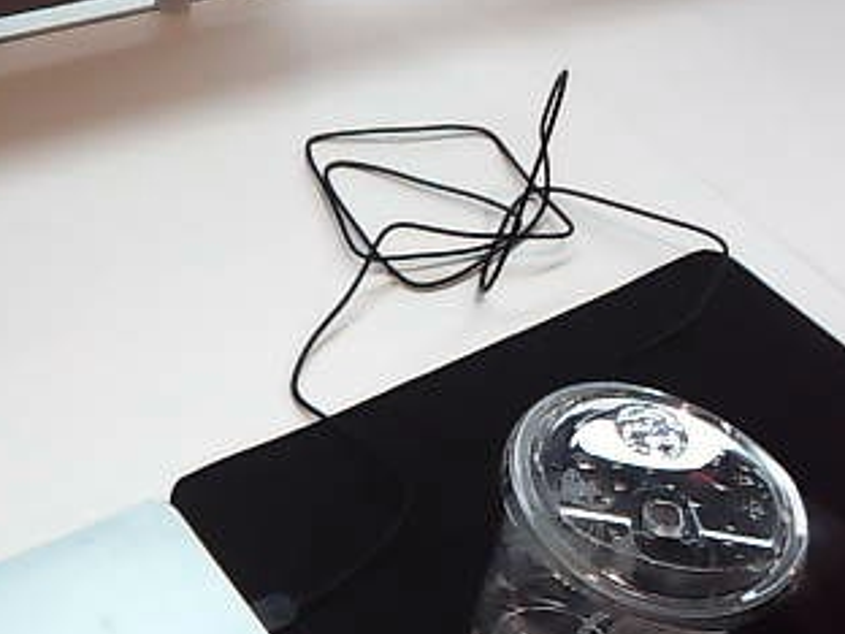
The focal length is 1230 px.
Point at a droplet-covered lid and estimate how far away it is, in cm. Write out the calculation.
Pixel: (654, 502)
Edge pixels: (520, 421), (788, 585)
Size in pixels = √((788 − 520)² + (585 − 421)²) = 314 px
True size ≈ 9.6 cm
Depth = focal length × true size ÷ size in pixels = 1230 × 9.6 ÷ 314 = 37.6 cm
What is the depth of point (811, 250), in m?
0.700
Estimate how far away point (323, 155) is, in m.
0.706
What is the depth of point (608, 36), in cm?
83.0
